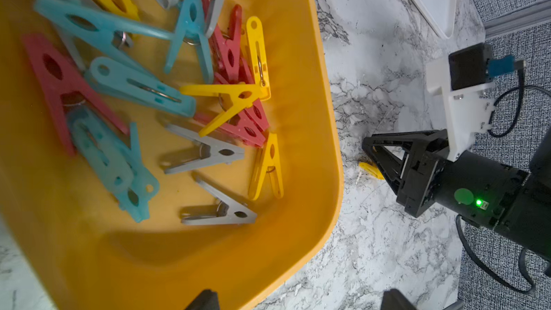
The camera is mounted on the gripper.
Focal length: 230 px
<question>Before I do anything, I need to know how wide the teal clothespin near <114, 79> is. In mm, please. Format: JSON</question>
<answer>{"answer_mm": 16}</answer>
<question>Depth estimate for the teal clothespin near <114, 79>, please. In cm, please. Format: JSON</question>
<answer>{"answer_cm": 12.0}</answer>
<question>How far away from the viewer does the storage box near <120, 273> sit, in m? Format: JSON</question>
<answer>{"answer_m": 0.134}</answer>
